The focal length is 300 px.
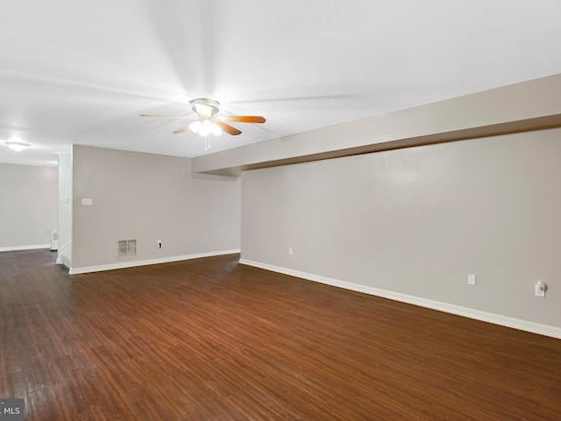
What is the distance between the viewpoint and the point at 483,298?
361 centimetres

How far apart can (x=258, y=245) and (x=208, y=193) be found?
225 centimetres

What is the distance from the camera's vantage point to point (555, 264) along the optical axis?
319 centimetres

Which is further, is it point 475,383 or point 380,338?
point 380,338

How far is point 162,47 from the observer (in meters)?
2.19

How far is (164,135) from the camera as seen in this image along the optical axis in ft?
16.3

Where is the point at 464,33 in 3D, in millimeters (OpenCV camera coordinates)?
(1259, -1214, 2081)

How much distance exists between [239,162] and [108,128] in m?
2.39

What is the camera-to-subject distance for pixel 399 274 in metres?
4.31

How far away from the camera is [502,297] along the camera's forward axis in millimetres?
3486

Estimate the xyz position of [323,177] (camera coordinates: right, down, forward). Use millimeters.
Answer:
(754, -569, 5242)

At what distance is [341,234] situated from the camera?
4.98m

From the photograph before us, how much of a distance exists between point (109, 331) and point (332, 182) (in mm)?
3790

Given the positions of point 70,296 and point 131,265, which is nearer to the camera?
point 70,296

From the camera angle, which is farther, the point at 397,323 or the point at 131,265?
the point at 131,265

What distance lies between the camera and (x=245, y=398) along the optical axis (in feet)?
6.79

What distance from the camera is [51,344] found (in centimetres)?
279

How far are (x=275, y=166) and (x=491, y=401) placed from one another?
480 cm

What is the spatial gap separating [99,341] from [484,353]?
3.65m

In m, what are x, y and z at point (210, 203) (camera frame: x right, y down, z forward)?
(-1.85, -0.18, 7.78)

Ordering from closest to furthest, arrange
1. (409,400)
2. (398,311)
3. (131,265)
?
(409,400)
(398,311)
(131,265)

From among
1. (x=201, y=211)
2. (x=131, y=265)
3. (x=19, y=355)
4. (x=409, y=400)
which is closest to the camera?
(x=409, y=400)

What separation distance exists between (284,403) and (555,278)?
3.12 meters
